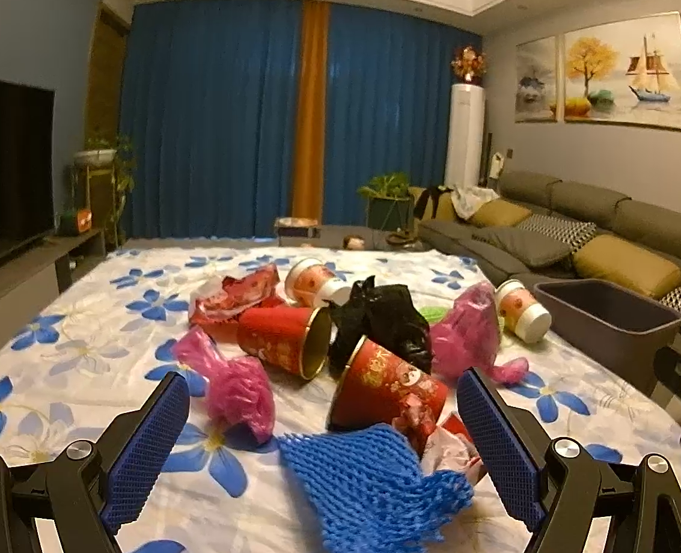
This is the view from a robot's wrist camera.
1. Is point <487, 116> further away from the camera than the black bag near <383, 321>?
yes
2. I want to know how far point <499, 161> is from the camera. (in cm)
approximately 326.1cm
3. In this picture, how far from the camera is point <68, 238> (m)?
approximately 1.677m
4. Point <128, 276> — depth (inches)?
approximately 22.9in
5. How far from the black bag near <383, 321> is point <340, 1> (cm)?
approximately 369.3cm
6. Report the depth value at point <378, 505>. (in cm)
approximately 15.8cm
